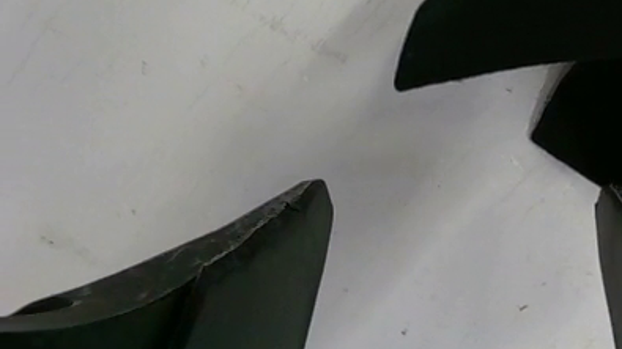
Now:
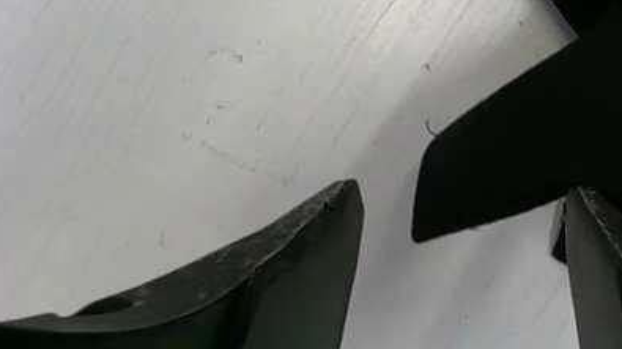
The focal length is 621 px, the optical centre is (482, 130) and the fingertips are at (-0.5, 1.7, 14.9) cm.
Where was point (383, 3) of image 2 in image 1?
out of view
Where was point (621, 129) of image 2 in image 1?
out of view
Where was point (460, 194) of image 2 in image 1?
[449, 47]
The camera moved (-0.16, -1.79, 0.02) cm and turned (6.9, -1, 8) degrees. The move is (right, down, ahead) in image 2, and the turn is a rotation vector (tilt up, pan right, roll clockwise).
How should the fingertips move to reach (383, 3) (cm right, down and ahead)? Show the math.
Same point in image 1: out of view, so can't triangulate
Depth by eye ~ 20.9 cm
Right of the camera = (x - centre x) * depth / focal length = (383 - 482) * 20.9 / 621 = -3.3 cm
Down from the camera = (y - centre y) * depth / focal length = (3 - 130) * 20.9 / 621 = -4.3 cm
From the fingertips = (right, down, depth) - fingertips = (-3.3, -4.3, 20.9) - (-0.5, 1.7, 14.9) = (-2.8, -6.0, 6.0) cm
Between the fingers? no
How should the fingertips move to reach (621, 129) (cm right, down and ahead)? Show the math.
Same point in image 1: out of view, so can't triangulate
Depth by eye ~ 14.8 cm
Right of the camera = (x - centre x) * depth / focal length = (621 - 482) * 14.8 / 621 = 3.3 cm
Down from the camera = (y - centre y) * depth / focal length = (129 - 130) * 14.8 / 621 = 0.0 cm
From the fingertips = (right, down, depth) - fingertips = (3.3, 0.0, 14.8) - (-0.5, 1.7, 14.9) = (3.8, -1.7, -0.1) cm
Between the fingers? maybe
